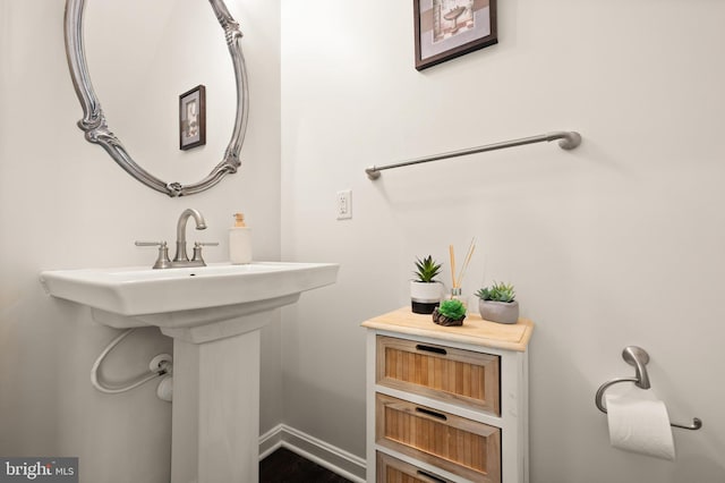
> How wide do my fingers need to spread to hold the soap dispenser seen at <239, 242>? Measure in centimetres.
6.5 centimetres.
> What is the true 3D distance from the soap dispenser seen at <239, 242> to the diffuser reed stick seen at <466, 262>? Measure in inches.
25.9 inches.
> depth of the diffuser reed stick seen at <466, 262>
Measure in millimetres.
1006 millimetres.
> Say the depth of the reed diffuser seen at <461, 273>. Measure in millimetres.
1009 millimetres.
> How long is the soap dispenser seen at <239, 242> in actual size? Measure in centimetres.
14.9 centimetres.
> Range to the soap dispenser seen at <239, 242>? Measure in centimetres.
112.8 centimetres.
